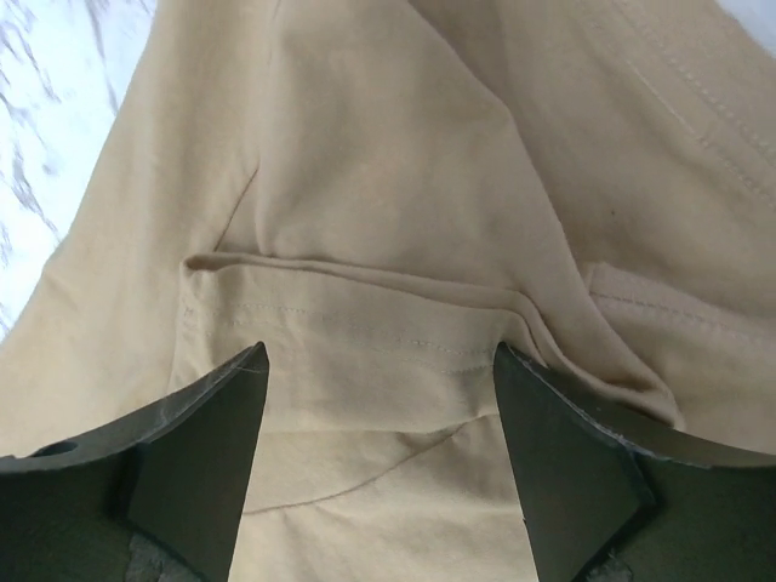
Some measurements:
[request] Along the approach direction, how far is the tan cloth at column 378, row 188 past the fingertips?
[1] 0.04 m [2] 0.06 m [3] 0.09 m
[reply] 1
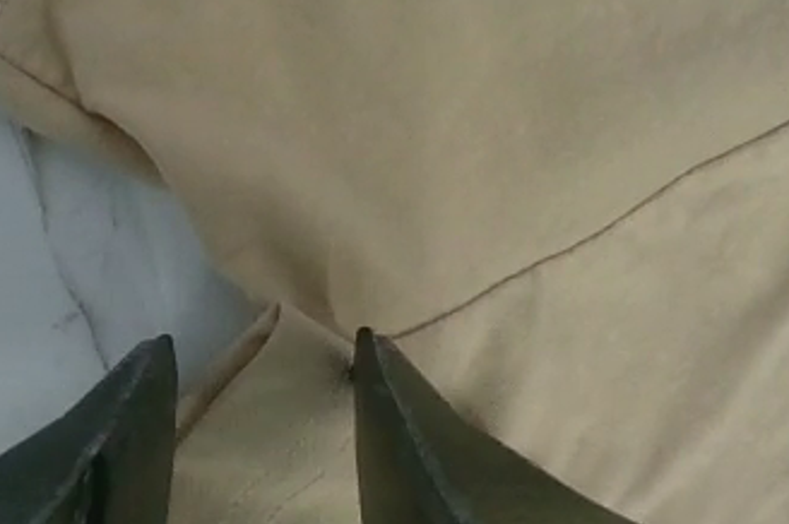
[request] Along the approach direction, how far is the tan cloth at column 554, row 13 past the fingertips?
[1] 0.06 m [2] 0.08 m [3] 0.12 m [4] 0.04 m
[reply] 1
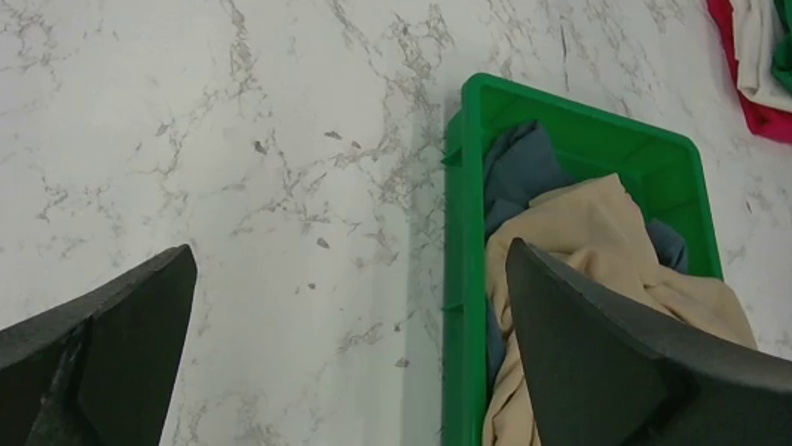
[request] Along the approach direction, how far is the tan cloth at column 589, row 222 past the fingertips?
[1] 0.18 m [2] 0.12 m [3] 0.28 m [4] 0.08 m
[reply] 1
